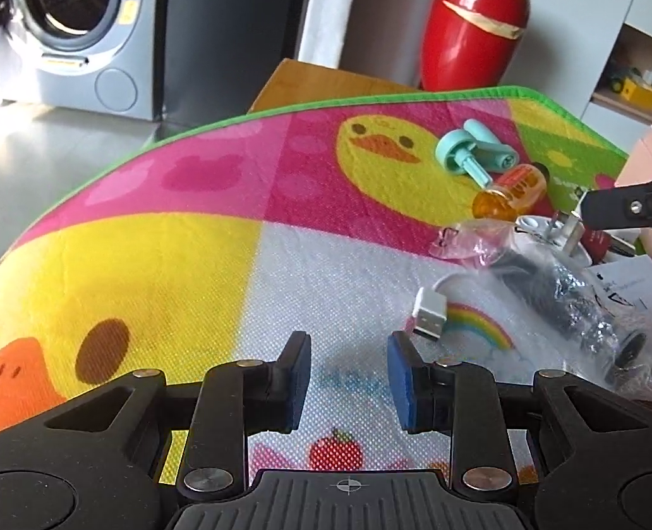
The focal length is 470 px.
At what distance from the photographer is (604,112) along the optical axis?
1543 mm

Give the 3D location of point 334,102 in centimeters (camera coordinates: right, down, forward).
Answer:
(0.6, -11.8, 33.1)

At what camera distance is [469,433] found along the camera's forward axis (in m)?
0.07

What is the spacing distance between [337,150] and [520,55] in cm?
150.1

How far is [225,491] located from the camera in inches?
2.43

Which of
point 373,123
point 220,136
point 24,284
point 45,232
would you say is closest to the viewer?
point 24,284

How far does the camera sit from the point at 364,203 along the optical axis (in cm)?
25.4

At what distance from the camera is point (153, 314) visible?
0.17 m

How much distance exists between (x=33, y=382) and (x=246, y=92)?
1.16 metres

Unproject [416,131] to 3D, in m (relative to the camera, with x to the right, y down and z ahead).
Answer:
(0.065, -0.096, 0.326)

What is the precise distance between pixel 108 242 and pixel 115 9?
1.12 m

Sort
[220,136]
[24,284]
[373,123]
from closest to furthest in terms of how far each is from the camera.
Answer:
[24,284] → [220,136] → [373,123]

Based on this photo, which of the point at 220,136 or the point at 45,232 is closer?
the point at 45,232

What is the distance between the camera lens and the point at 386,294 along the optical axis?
0.21 m

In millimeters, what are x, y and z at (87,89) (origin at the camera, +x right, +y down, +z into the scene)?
(-686, -484, 1157)

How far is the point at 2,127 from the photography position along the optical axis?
115.3 centimetres

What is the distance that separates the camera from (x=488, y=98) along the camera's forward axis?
15.78 inches

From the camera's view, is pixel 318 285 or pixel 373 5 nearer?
pixel 318 285

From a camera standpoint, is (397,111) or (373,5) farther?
(373,5)

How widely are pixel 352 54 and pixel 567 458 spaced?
4.633ft

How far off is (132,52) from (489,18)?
3.023ft

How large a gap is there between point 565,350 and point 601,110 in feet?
5.82

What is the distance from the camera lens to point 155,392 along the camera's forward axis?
8.8 cm
